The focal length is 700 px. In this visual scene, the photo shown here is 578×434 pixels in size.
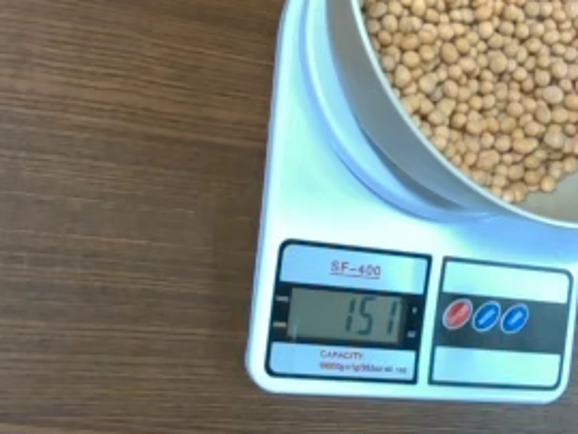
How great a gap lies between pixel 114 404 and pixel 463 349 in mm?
147

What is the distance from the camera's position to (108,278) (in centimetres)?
28.0

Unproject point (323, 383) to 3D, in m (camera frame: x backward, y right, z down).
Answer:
(-0.285, 0.014, 0.068)

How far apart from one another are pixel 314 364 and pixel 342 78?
0.12 metres

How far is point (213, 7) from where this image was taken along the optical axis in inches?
11.99

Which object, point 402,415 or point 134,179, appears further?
point 402,415

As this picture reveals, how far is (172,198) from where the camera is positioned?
11.44 inches

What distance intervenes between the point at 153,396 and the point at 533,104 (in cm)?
19.4

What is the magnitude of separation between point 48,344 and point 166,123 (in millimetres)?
100

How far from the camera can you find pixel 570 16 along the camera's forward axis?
0.29 m

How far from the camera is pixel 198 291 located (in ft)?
0.95

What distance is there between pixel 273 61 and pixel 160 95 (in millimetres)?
53

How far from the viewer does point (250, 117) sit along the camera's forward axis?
0.997 ft

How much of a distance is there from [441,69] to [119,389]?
0.581ft

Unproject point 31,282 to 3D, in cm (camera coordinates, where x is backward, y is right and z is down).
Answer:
(-27.1, -9.9, 2.5)

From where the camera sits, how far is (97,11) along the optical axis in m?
0.29

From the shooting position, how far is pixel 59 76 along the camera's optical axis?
0.28m

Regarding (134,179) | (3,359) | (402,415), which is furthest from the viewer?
(402,415)

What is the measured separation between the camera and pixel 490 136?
0.903 feet

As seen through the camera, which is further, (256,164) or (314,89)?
(256,164)

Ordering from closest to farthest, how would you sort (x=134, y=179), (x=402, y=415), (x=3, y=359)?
(x=3, y=359) < (x=134, y=179) < (x=402, y=415)

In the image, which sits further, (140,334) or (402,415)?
(402,415)

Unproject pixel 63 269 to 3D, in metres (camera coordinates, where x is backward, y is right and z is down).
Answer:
(-0.275, -0.088, 0.021)
